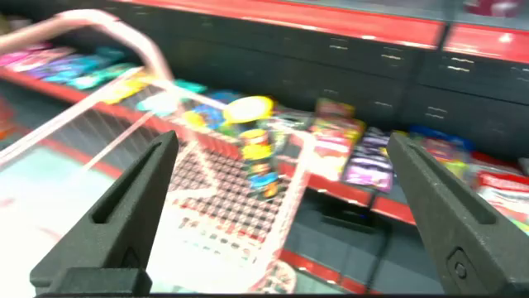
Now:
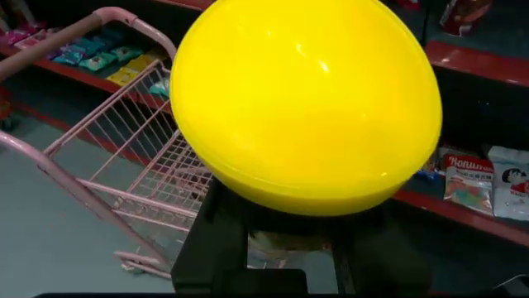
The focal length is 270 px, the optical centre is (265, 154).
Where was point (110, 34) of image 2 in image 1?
[107, 52]
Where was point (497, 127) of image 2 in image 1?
out of view
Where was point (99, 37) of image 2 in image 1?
[95, 56]
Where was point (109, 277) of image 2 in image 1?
out of view
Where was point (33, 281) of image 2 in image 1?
out of view
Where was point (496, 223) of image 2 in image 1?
out of view
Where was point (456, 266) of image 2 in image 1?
out of view
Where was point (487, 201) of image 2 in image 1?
out of view
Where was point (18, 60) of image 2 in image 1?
out of view
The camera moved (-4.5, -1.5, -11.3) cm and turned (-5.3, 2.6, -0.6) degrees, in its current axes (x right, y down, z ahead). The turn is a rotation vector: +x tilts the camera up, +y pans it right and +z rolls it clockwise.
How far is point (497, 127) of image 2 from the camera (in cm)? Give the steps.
Same point in image 1: out of view, so can't triangulate
Estimated depth ≈ 85.1 cm
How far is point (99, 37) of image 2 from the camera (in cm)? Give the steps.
Same point in image 1: (95, 56)
Lens distortion: small
Without the rotation = (95, 56) rotated by (5.3, -2.6, 0.6) degrees = (71, 21)
Disparity in x = 71 - 99 = -28 px
Pixels from centre = 71 - 265 = -194 px
Depth = (focal length × move right - pixels from centre × move ahead) / disparity = (270 × (-4.5) - (-194) × (-11.3)) / (-28) = (-1215 - 2192.2) / (-28) = -3407.2 / (-28) = 121.7 cm
